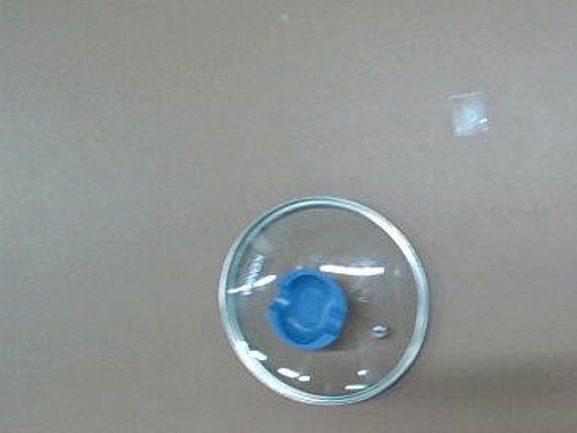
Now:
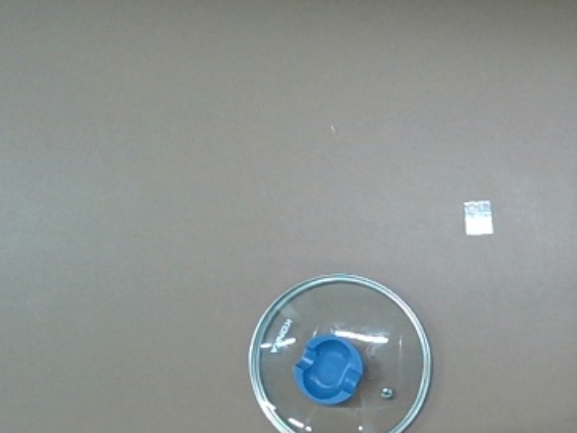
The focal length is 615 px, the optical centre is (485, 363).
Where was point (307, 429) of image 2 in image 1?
[302, 378]
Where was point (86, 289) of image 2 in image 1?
[32, 240]
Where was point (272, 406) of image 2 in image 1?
[260, 357]
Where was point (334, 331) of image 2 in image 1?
[312, 264]
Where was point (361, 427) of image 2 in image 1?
[360, 372]
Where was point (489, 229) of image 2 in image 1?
[483, 127]
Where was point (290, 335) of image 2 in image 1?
[264, 274]
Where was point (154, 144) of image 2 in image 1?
[79, 59]
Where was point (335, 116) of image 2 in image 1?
[286, 2]
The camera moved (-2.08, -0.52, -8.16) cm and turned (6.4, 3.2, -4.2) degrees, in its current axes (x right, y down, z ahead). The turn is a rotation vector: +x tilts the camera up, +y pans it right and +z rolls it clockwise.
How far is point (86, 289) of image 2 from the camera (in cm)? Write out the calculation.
Same point in image 1: (32, 240)
Lens distortion: too large to triangulate
Depth ~ 58.1 cm
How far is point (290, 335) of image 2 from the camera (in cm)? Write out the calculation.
Same point in image 1: (264, 274)
Lens distortion: small
With the camera's turn undone = (264, 274) rotated by (-6.4, -3.2, 4.2) degrees = (232, 325)
Disparity in x = 232 - 290 = -58 px
Pixels from centre = 232 - 485 = -253 px
Depth = (focal length * move right - pixels from centre * move ahead) / disparity = (615 * (-2.08) - (-253) * (-8.16)) / (-58) = (-1279.2 - 2064.48) / (-58) = -3343.68 / (-58) = 57.6 cm
